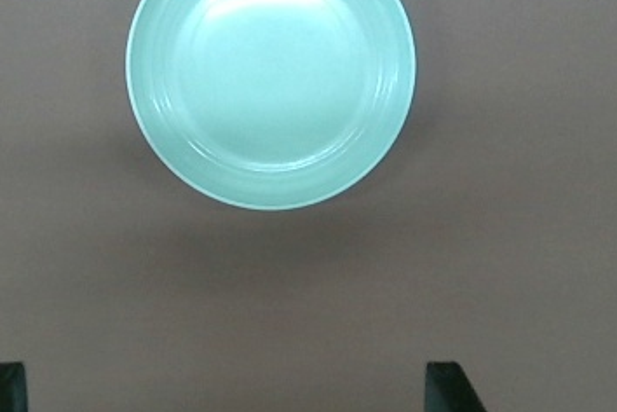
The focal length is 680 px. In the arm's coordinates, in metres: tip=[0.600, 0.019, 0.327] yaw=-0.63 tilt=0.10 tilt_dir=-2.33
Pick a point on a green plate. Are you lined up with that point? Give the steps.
Green plate: at (269, 65)
Spot straight below the gripper: (261, 123)
Gap right in the image ≈ 0.006 m
Gap up in the image ≈ 0.041 m
Image right, in the arm's axes = (cos(yaw), sin(yaw)) = (cos(-0.63), sin(-0.63)) = (0.808, -0.589)
Image up, in the arm's axes = (-sin(yaw), cos(yaw)) = (0.589, 0.808)
Move = gap right × image right + gap up × image up = 0.006 × (0.808, -0.589) + 0.041 × (0.589, 0.808) = (0.029, 0.030) m
Target = tip + move = (0.600, 0.019) + (0.029, 0.030) = (0.629, 0.049) m
Length of the move = √(0.029² + 0.030²) = 0.042 m
Lined up (within 0.02 m)? 0.042 ≥ 0.02, so no
